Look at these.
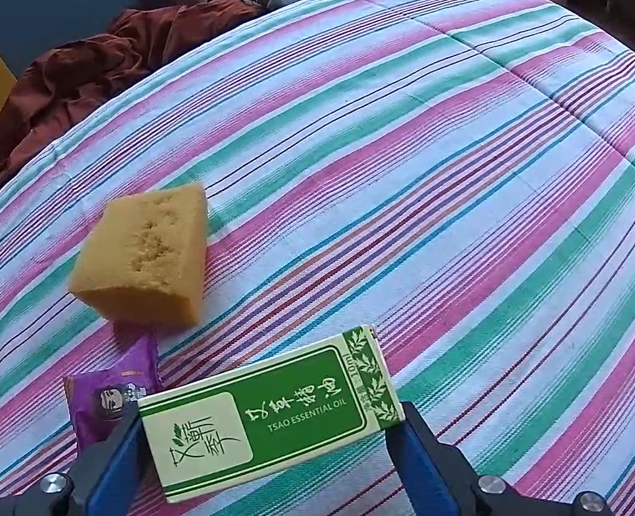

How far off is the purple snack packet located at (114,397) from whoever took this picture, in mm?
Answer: The z-distance from the camera to the purple snack packet located at (114,397) is 132 millimetres.
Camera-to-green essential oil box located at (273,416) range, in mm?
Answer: The distance between the lens and the green essential oil box located at (273,416) is 93 millimetres.
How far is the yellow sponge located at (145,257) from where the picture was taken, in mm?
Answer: The yellow sponge located at (145,257) lies at roughly 162 millimetres from the camera.
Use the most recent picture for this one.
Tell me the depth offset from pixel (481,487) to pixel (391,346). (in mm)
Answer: The depth of pixel (391,346) minus the depth of pixel (481,487) comes out to 90 millimetres.
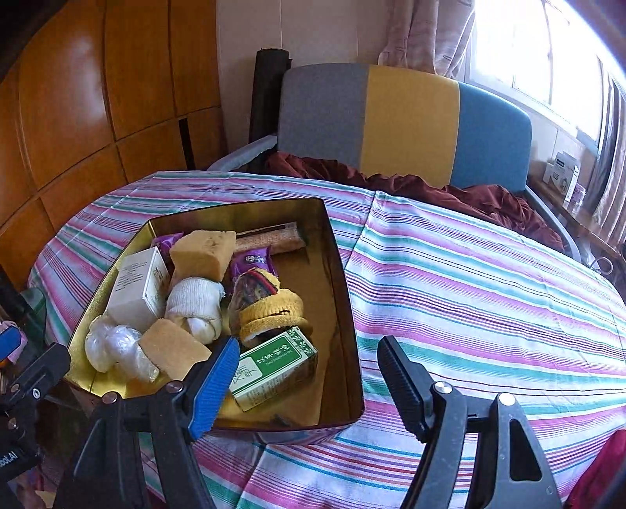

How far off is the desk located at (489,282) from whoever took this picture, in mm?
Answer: The estimated depth of the desk located at (489,282) from the camera is 270 millimetres.
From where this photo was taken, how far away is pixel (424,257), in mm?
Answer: In camera coordinates, pixel (424,257) has a depth of 305 millimetres.
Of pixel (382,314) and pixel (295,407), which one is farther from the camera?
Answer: Of pixel (295,407) and pixel (382,314), the camera is farther from pixel (382,314).
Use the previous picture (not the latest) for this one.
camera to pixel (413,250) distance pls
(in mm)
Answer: The z-distance from the camera to pixel (413,250) is 181 millimetres.
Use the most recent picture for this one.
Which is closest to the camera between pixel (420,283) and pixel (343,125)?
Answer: Out of pixel (420,283) and pixel (343,125), closest to the camera is pixel (420,283).
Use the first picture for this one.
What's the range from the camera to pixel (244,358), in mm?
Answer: The camera sees pixel (244,358) at a depth of 163 millimetres.
